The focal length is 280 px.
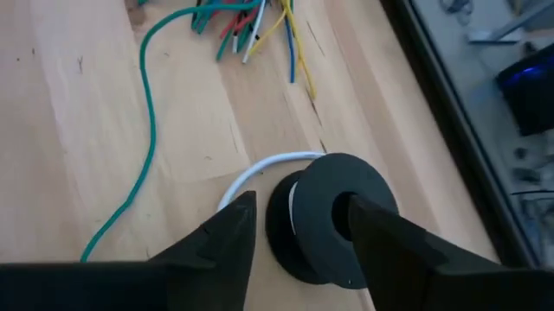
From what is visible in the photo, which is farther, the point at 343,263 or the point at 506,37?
the point at 506,37

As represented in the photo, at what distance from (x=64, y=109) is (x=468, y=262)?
16.8 cm

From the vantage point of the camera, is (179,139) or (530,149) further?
(530,149)

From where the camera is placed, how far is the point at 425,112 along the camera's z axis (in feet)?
0.811

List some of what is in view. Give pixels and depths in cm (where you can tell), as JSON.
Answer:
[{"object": "white cord", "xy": [252, 171]}, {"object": "black spool", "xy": [327, 218], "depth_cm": 13.3}]

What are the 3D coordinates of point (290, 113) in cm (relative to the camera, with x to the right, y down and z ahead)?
(0.8, -2.9, 18.6)

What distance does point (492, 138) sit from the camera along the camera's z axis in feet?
5.417

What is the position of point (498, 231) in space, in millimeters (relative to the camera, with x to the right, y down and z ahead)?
(181, 62, 228)

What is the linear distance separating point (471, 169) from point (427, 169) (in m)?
0.045

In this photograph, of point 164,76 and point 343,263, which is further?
point 164,76

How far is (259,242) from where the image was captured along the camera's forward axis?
0.152 m

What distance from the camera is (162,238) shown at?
0.134 metres

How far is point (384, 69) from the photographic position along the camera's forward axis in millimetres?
242

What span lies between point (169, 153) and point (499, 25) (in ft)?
9.548

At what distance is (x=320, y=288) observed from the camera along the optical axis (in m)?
0.158

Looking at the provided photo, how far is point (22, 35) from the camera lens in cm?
13.6

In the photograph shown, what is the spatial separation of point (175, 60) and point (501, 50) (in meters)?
2.679

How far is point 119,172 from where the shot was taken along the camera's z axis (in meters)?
0.135
